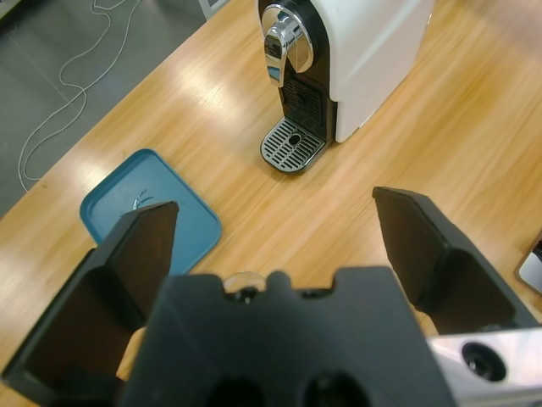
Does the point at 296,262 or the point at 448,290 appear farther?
the point at 296,262

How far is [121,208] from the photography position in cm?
42.6

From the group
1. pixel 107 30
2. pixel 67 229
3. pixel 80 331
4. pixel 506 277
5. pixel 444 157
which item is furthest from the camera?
pixel 107 30

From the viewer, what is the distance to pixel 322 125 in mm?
344

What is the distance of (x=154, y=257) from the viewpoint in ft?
0.313

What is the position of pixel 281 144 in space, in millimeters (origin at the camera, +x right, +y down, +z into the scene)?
(7, -114, 381)

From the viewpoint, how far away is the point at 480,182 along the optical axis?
0.335 meters

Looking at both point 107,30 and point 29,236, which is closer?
point 29,236

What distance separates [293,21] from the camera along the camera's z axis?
0.745 ft

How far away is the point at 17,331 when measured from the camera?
39.4 cm

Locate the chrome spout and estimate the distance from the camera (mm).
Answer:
(288,47), 238 mm

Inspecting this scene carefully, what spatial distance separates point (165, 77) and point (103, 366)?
0.571 metres

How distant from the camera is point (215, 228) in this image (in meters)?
0.385

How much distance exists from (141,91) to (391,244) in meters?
0.577

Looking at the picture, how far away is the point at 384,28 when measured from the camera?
0.855ft

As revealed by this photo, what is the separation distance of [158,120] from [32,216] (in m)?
0.294

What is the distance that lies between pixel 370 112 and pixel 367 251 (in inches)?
8.42

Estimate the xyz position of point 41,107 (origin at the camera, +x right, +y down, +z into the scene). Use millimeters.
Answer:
(-1686, -808, 1758)
